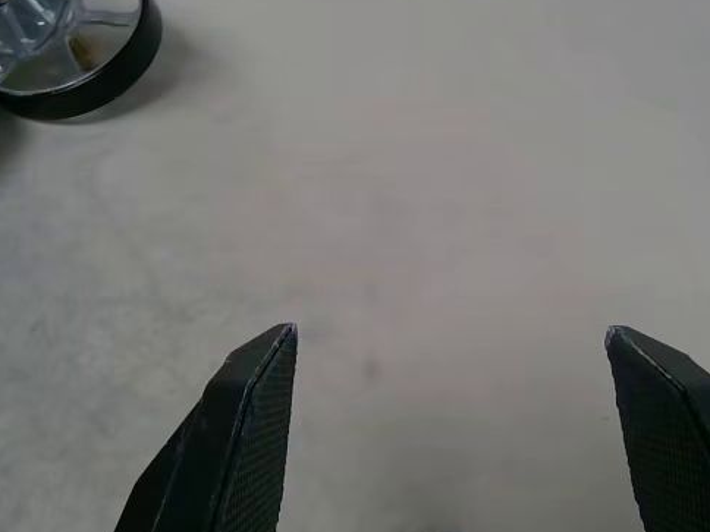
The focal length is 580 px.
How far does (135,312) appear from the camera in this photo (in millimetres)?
188

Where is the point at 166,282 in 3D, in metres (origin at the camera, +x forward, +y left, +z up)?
(0.196, 0.062, -0.005)

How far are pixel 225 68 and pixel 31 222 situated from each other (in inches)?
4.23

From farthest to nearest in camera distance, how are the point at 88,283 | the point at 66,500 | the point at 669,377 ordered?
the point at 88,283
the point at 66,500
the point at 669,377

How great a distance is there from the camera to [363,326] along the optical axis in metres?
0.18

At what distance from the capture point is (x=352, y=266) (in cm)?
19.9

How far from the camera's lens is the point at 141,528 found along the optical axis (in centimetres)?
6.5

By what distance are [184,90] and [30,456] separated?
161 millimetres

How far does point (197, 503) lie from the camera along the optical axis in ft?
0.22

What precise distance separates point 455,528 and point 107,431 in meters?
0.10

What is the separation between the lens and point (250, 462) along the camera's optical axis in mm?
76

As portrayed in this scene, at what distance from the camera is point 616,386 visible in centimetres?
10.1

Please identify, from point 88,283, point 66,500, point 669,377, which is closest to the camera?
point 669,377

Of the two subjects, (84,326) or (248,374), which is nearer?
(248,374)

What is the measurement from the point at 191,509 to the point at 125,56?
220mm

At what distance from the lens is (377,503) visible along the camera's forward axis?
149 millimetres

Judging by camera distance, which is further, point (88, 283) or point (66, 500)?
point (88, 283)

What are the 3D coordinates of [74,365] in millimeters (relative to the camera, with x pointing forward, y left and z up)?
(175, 83, -30)

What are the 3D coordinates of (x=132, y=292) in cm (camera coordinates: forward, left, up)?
(19.2, 7.2, -0.9)

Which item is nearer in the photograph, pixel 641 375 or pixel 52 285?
pixel 641 375

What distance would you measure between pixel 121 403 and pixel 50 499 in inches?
1.14

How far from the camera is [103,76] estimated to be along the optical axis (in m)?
0.23

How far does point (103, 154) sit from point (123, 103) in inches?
1.22
